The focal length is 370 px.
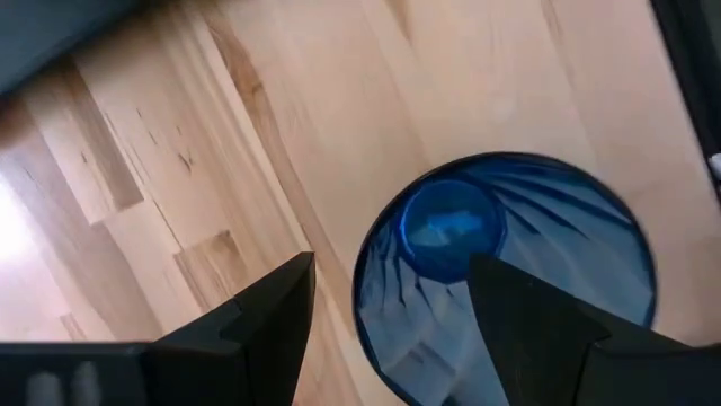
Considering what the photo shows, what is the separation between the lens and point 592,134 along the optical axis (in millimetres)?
212

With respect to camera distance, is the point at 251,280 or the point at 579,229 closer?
the point at 579,229

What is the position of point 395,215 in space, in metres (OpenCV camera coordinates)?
(0.020, 0.006, 0.225)

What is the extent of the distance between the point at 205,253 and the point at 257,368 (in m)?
0.199

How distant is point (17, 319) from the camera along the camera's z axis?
0.259 meters

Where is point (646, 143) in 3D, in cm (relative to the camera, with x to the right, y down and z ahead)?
(16.5, -3.6, 21.0)

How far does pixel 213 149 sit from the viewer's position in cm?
23.2

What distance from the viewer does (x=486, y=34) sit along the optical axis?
0.210 m

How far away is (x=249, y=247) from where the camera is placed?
238 mm

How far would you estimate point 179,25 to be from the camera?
0.731 feet

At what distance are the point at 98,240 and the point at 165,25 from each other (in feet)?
0.488

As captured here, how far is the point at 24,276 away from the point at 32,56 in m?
0.151

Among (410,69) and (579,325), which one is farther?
(410,69)

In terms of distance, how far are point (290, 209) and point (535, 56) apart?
17.2 centimetres

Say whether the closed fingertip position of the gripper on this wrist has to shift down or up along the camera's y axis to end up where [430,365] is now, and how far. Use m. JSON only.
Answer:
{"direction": "down", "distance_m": 0.085}

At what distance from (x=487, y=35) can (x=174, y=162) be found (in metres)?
0.208

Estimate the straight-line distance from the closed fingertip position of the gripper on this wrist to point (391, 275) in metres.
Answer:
0.125

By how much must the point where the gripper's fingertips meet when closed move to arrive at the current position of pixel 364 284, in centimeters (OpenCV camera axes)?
(-0.9, 3.1, 12.4)

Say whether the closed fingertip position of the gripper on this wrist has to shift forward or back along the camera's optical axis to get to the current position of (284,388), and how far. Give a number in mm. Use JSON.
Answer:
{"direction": "back", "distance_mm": 32}

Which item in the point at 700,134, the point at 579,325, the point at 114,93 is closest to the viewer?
the point at 579,325

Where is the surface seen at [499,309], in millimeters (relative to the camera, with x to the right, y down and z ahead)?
(33, 25, 87)

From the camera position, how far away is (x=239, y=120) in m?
0.228

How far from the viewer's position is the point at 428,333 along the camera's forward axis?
23.4 cm

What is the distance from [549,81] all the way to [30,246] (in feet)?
1.167

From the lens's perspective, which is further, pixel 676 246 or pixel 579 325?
pixel 676 246

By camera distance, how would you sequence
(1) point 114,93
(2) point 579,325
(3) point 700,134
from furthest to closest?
1. (1) point 114,93
2. (3) point 700,134
3. (2) point 579,325

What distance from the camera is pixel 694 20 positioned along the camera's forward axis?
20.0 centimetres
